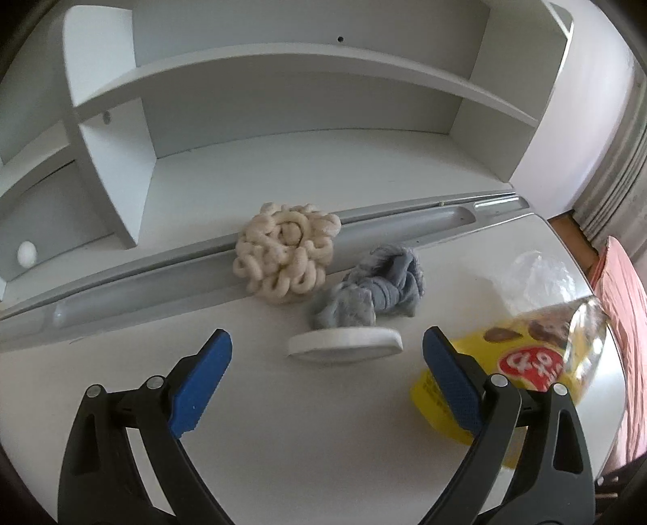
**Question:** I need to know which of the surface at <379, 385> and the surface at <299, 144> is farther from the camera.
a: the surface at <299, 144> b: the surface at <379, 385>
**Answer:** a

**Question:** Estimate the camera's range to the surface at <137, 383>.
a: 10.3 cm b: 15.5 cm c: 23.1 cm
**Answer:** a

**Question:** What is the depth value of the surface at <377, 162>?
a: 47.2 cm b: 26.6 cm c: 83.9 cm d: 149.1 cm
**Answer:** b

**Question:** How far away does the surface at <134, 169> sit from the point where this was shot?
a: 3.5 cm b: 16.5 cm c: 7.6 cm d: 36.1 cm
**Answer:** b

**Question:** how far between the surface at <134, 169> and the surface at <351, 404>
a: 25.2 cm b: 36.0 cm
**Answer:** a

**Question:** Is it the surface at <351, 404> or the surface at <155, 295> that's farther from the camera?
a: the surface at <155, 295> b: the surface at <351, 404>
**Answer:** a

**Question:** What's the length of the vector from the surface at <137, 383> to the surface at <379, 385>?
a: 14.5 cm b: 6.8 cm
**Answer:** a

**Question:** how far away is the surface at <377, 162> from the surface at <299, 144>
a: 9.5 cm b: 2.5 cm c: 18.2 cm d: 4.9 cm
**Answer:** a

